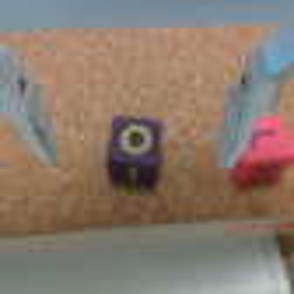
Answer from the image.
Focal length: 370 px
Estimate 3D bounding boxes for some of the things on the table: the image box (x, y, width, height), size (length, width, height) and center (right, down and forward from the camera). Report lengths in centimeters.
- purple cube: [108, 116, 53, 70], [3.7, 3.4, 3.5], [-0.8, 0.5, 25.8] cm

